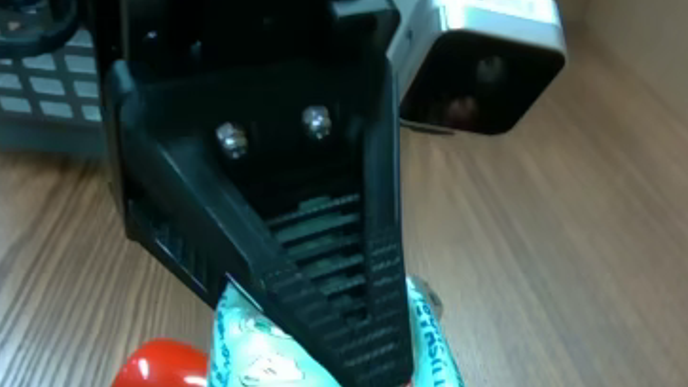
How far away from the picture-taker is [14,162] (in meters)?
0.525

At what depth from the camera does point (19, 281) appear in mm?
416

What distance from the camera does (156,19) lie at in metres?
0.134

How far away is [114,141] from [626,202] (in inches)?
19.25

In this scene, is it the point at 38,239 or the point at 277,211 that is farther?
the point at 38,239

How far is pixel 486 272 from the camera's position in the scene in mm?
454

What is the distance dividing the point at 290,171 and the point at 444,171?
42.2cm

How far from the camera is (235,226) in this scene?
12.8 centimetres

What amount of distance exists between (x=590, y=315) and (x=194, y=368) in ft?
0.910

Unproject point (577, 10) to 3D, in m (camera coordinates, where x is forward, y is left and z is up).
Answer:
(0.844, -0.309, 0.241)

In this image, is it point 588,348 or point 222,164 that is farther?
point 588,348

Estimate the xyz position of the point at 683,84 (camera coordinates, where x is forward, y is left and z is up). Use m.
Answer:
(0.658, -0.355, 0.113)

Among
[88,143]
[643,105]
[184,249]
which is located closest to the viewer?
[184,249]

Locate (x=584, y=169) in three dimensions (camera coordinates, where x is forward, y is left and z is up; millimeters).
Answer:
(574, -222, 21)

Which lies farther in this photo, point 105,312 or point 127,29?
point 105,312

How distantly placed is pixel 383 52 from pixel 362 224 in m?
0.045

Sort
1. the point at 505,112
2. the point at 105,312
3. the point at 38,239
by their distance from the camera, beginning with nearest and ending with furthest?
the point at 505,112, the point at 105,312, the point at 38,239

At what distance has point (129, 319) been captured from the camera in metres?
0.395

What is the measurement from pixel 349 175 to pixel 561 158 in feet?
1.581

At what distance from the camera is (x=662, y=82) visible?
693mm

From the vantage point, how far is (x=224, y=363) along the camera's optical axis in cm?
11.6

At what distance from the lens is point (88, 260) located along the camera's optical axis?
0.436 metres

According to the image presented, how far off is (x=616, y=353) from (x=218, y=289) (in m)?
0.337
